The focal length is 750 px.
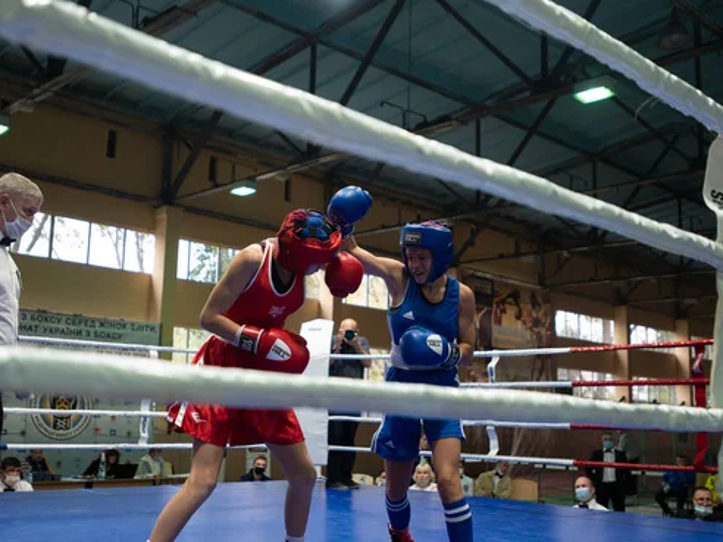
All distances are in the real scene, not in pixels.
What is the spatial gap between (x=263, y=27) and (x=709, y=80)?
5.54 meters

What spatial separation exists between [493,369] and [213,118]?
5.95 metres

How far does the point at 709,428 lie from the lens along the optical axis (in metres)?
1.30

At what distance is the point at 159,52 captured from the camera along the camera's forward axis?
710 millimetres

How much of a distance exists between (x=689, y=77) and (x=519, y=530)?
24.7 ft

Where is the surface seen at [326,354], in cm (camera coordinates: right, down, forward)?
(-22, 52, 470)

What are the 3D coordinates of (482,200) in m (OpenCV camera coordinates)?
(1.93, -1.12, 12.03)

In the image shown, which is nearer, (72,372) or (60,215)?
(72,372)

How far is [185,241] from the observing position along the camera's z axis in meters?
10.4

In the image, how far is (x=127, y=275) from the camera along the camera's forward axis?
31.9 feet

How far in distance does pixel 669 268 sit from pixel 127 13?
48.5 feet

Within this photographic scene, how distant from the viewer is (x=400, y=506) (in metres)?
2.27

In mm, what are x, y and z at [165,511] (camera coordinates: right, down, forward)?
(-455, 559, 1727)

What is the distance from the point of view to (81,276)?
363 inches

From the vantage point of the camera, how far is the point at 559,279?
51.5 ft

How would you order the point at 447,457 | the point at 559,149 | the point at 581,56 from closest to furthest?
the point at 447,457 < the point at 581,56 < the point at 559,149

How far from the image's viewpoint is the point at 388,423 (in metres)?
2.20

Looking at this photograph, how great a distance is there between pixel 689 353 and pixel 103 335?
15.5m

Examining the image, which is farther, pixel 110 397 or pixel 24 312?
pixel 24 312

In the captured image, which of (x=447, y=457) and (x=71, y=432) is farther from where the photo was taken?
(x=71, y=432)

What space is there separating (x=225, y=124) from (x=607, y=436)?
636 cm

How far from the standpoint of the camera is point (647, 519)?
3761 mm

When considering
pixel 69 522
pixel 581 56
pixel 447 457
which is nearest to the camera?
pixel 447 457
